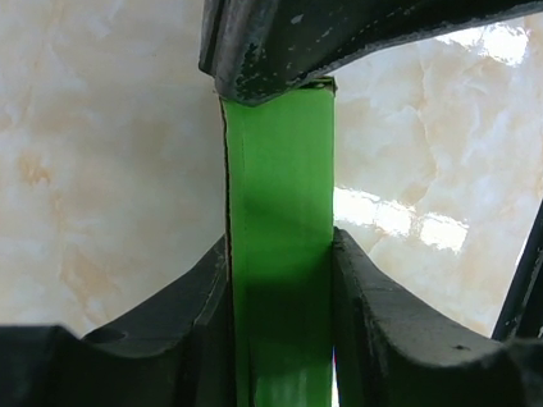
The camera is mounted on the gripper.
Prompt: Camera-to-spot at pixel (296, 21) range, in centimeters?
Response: 7.4 centimeters

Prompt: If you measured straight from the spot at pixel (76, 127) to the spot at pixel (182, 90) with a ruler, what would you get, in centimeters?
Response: 4.5 centimeters

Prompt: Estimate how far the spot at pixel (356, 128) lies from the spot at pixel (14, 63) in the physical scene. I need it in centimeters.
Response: 13.9 centimeters

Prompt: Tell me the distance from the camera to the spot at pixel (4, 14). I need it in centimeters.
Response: 19.2 centimeters

